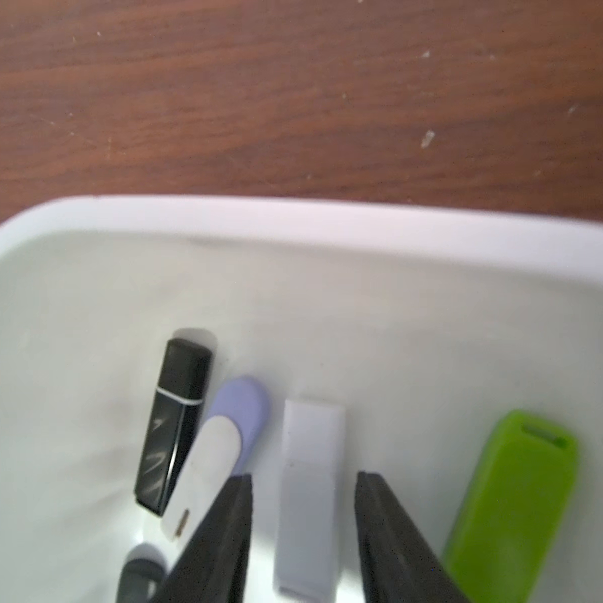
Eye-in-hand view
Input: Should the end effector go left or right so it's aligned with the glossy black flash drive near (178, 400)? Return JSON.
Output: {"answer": "left"}
